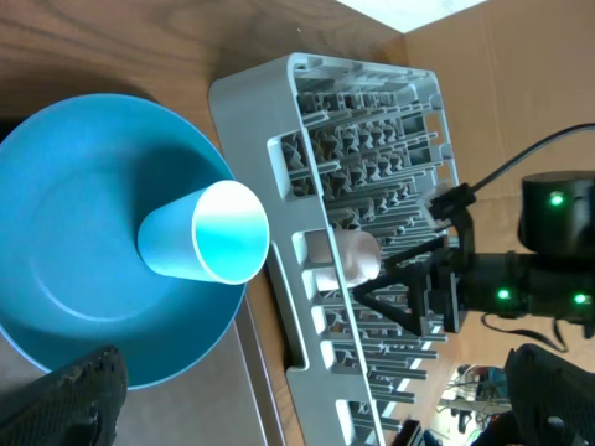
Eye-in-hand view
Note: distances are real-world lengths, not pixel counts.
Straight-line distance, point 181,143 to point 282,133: 93 millimetres.
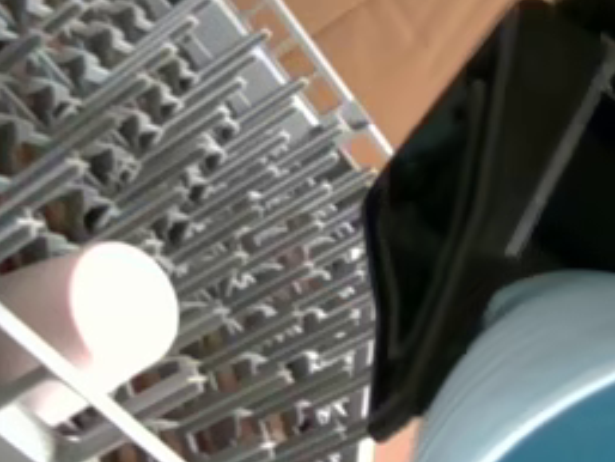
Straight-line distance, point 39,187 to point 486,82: 353 millimetres.
